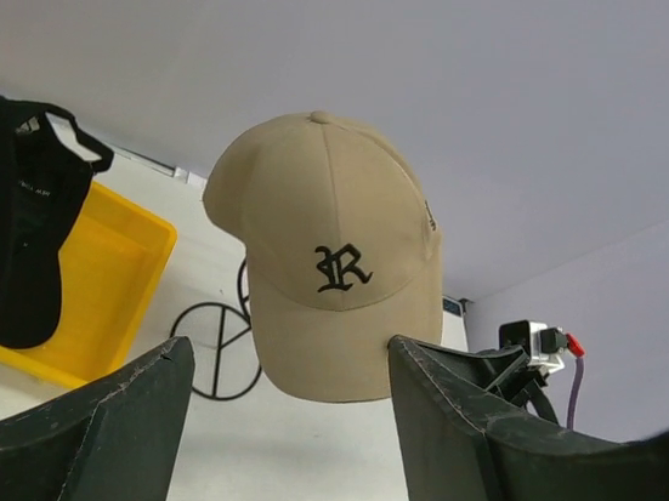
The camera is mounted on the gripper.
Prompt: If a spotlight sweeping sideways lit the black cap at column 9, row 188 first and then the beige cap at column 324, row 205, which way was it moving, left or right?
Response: right

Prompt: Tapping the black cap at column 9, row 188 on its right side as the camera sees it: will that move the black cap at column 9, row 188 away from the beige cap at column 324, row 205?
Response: yes

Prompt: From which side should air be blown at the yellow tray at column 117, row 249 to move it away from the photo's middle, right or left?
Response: right

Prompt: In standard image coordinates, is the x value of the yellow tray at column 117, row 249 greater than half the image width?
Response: no

